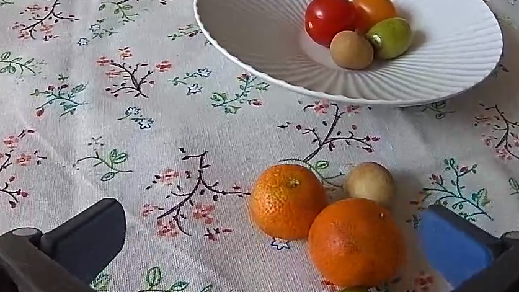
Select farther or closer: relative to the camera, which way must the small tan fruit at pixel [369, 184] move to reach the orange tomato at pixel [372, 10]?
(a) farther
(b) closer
a

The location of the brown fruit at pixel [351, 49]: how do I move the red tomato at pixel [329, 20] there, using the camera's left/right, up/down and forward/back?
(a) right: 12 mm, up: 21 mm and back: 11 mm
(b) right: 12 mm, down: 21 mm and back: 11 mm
b

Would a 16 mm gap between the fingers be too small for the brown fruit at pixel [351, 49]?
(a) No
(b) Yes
b

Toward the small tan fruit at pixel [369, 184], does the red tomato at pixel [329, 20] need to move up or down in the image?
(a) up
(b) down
b

